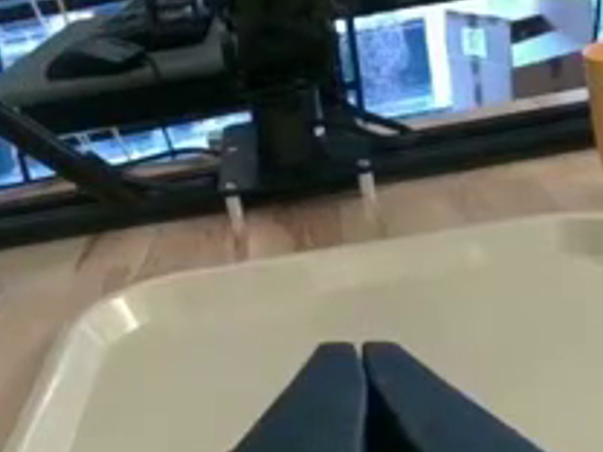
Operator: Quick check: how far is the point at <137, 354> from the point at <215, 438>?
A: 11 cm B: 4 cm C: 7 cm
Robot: A
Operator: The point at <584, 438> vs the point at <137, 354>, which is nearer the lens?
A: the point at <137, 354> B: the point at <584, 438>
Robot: B
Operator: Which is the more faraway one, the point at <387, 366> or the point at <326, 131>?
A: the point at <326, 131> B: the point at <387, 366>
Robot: A
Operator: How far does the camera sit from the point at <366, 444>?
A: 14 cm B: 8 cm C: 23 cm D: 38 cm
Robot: B
